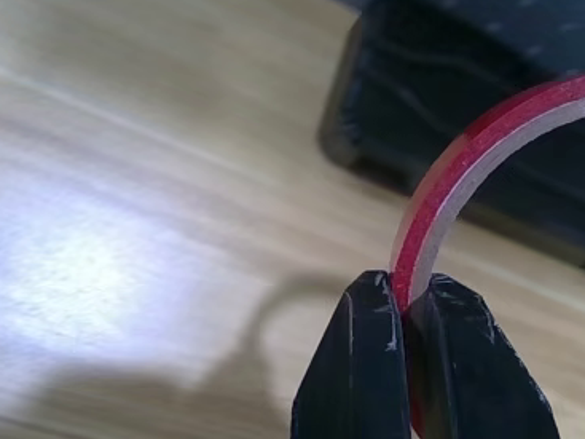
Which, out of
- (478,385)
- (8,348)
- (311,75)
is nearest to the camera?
(478,385)

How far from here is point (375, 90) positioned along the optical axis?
26.9cm

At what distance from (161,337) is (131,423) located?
0.036m

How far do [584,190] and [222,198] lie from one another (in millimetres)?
170

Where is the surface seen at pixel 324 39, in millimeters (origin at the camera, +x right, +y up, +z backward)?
(16, 86, -309)

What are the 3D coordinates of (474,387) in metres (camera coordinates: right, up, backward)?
(0.026, -0.024, -0.088)

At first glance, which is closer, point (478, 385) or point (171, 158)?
point (478, 385)

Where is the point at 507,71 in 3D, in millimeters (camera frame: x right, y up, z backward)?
(100, 68, -289)

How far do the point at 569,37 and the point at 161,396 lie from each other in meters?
0.231

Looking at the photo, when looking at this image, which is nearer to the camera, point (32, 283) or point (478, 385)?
point (478, 385)

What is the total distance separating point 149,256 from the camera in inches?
10.56

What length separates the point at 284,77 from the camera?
302 millimetres

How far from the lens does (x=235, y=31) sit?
0.980 ft

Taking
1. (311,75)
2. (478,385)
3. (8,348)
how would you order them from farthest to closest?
(311,75)
(8,348)
(478,385)

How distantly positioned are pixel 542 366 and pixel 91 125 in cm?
24.7

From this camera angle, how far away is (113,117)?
277mm

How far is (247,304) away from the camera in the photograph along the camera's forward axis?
0.912ft

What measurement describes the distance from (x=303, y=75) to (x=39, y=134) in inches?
4.66

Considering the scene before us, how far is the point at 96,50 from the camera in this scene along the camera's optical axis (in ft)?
0.924

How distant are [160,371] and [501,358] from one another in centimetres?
19.3

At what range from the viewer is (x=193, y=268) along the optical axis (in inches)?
10.76

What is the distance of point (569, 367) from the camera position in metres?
0.322

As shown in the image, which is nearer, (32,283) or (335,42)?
(32,283)
